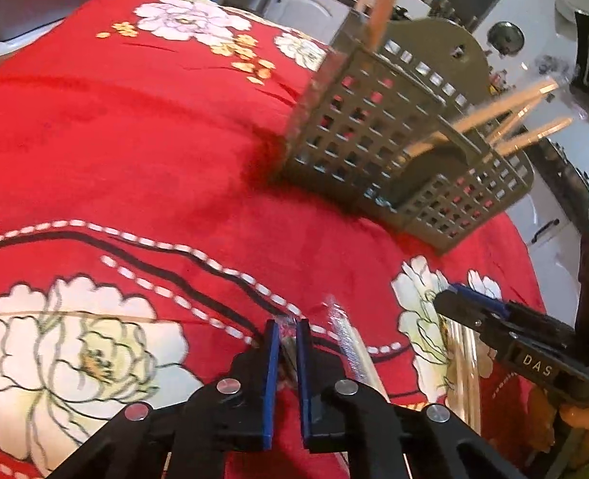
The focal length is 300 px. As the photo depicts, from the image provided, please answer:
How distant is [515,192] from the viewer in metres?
0.186

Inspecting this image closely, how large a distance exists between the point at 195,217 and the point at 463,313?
182mm

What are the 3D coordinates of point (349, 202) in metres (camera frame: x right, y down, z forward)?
(0.040, -0.027, 0.212)

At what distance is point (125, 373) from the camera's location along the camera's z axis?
91mm

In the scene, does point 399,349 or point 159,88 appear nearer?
point 399,349

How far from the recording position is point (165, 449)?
57mm

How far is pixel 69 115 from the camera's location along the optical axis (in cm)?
14.0

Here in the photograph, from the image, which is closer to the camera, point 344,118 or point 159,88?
point 344,118

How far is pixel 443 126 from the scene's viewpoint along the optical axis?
0.155 metres

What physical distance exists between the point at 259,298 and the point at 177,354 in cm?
4.8

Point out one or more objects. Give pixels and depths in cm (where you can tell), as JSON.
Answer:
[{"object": "red cloth", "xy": [95, 146], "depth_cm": 13.8}, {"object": "wrapped chopstick pack", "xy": [286, 344]}, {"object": "caddy", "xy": [401, 155], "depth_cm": 17.9}]

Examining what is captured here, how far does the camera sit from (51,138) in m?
0.125

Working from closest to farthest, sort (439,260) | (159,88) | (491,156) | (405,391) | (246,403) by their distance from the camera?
(246,403) → (405,391) → (491,156) → (159,88) → (439,260)

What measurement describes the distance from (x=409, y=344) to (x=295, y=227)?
0.328 ft

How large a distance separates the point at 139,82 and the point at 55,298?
182 mm

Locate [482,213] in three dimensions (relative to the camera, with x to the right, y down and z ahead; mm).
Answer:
(156, -24, 209)

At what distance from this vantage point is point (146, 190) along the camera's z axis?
140mm

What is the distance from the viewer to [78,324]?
9.0 centimetres
